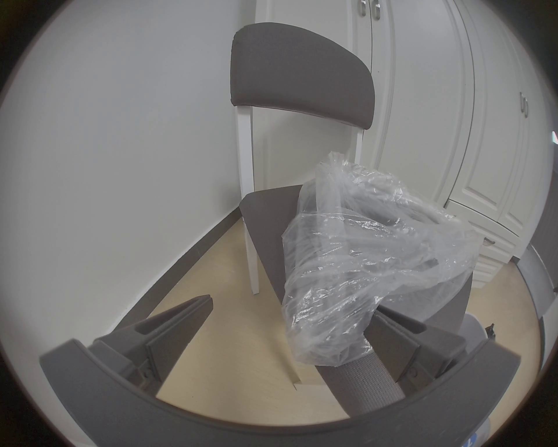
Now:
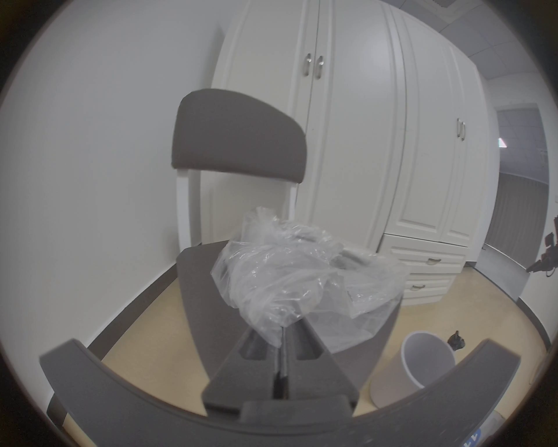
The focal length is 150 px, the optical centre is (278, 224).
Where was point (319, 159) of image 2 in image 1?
[387, 105]
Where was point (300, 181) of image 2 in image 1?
[367, 127]
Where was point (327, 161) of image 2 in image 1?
[396, 107]
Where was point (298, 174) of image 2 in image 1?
[367, 118]
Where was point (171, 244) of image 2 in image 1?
[225, 195]
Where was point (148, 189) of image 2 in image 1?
[197, 143]
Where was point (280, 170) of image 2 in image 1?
[349, 112]
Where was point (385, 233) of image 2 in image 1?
[449, 199]
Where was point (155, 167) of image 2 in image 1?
[202, 120]
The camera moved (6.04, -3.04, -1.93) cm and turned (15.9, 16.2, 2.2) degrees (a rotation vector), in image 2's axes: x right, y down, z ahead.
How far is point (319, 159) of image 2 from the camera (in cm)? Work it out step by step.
Match in image 1: (387, 105)
Lens distortion: too large to triangulate
Depth by eye ≈ 50.3 cm
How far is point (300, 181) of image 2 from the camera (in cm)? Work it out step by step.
Match in image 1: (367, 127)
Lens distortion: too large to triangulate
Depth by eye ≈ 48.2 cm
